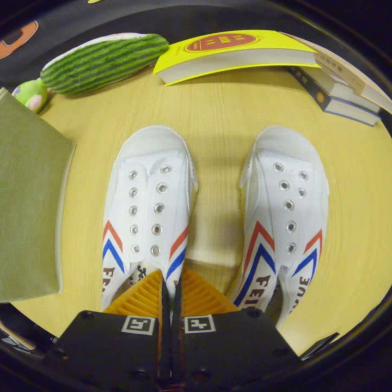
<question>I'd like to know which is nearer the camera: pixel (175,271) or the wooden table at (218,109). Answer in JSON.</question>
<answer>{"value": "pixel (175,271)"}</answer>
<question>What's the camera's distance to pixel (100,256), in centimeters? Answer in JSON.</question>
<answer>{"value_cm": 17.1}</answer>
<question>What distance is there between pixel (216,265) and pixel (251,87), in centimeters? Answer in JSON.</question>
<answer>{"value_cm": 30.1}</answer>
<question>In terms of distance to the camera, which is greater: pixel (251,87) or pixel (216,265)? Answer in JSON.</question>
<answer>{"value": "pixel (251,87)"}</answer>
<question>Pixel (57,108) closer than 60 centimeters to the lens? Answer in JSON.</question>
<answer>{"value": true}</answer>
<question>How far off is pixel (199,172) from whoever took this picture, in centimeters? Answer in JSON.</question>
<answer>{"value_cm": 19.5}</answer>
